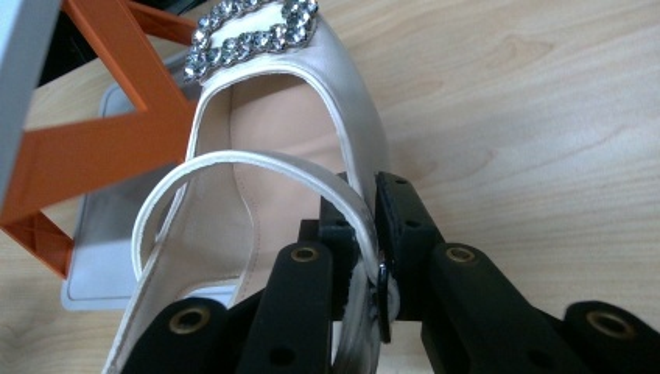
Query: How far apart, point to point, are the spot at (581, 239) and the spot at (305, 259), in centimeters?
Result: Roughly 17.4 cm.
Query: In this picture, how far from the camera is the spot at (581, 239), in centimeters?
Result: Roughly 17.8 cm.
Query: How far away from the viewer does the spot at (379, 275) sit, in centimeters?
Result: Roughly 8.1 cm.
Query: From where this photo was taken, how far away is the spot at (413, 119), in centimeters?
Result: Roughly 23.8 cm.
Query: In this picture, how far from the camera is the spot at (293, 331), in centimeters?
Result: Roughly 5.3 cm.
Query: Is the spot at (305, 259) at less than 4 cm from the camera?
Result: Nope.
